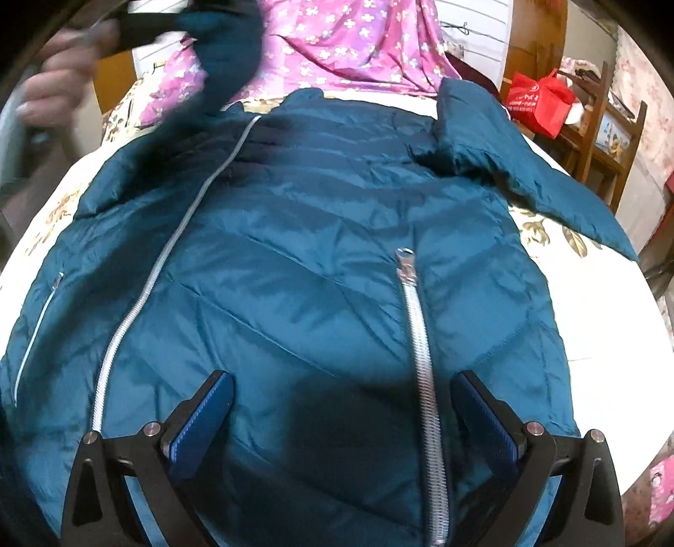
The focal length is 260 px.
point (481,313) z distance from camera	13 centimeters.
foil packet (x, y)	Not in view.
jacket pixel	(319,269)
